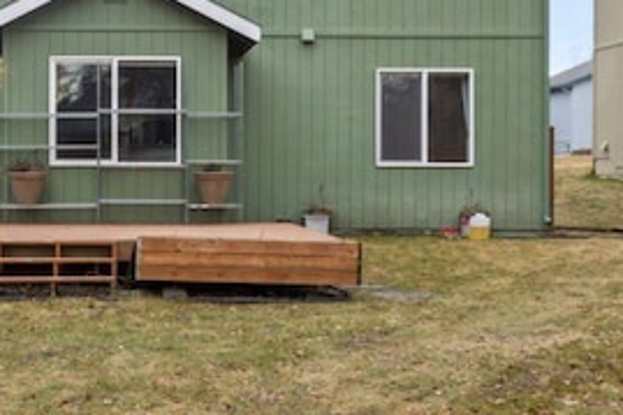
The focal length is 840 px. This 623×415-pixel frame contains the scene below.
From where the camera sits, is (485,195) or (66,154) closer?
(66,154)

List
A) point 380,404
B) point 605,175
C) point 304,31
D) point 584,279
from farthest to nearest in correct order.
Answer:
point 605,175, point 304,31, point 584,279, point 380,404

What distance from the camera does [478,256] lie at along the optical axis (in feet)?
36.6

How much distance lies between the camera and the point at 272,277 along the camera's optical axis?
26.7 ft

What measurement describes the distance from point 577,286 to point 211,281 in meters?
3.85

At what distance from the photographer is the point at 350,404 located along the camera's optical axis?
17.4 ft

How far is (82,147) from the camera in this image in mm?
10502

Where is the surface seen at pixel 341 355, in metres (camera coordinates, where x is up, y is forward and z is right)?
(-1.09, 6.42, 0.20)

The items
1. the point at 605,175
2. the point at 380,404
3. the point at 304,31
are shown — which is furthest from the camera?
the point at 605,175

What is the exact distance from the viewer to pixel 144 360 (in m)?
6.09

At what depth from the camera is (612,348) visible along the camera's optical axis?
674cm

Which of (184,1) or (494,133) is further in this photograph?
(494,133)

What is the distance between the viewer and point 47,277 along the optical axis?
8101 mm

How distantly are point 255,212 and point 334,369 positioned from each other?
21.3 feet

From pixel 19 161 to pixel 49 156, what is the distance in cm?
50

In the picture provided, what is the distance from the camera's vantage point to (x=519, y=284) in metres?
9.41

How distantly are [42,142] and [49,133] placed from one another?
0.52 feet

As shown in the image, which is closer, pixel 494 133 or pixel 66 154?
pixel 66 154

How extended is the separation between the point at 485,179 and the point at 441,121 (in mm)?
1061

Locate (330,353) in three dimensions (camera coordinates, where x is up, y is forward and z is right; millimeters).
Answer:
(-1082, 6479, 115)

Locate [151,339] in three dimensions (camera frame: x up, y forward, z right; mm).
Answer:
(-1047, 6665, -1279)

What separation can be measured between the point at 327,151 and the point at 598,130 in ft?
41.3

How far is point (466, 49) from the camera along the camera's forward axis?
42.2ft
